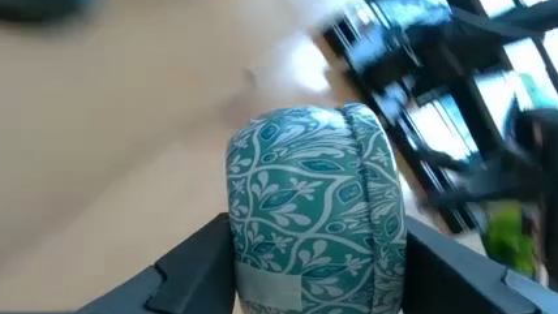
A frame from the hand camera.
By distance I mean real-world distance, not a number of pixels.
Straight-line distance, the spot at (x=519, y=34) to the spot at (x=193, y=197): 43.5 cm.
A string stretched from the spot at (x=450, y=158) to the spot at (x=496, y=306) would measure 66.3 cm.
distance from the spot at (x=9, y=138) to the spot at (x=519, y=160) is roughly 34.9 cm
From the camera's viewpoint, the closer of the spot at (x=450, y=158) and the spot at (x=496, y=306) is the spot at (x=496, y=306).
From the look of it, the spot at (x=204, y=34) is 45.2 cm from the camera.
Seen from the camera, of the spot at (x=193, y=197) and the spot at (x=519, y=34) the further one is the spot at (x=519, y=34).
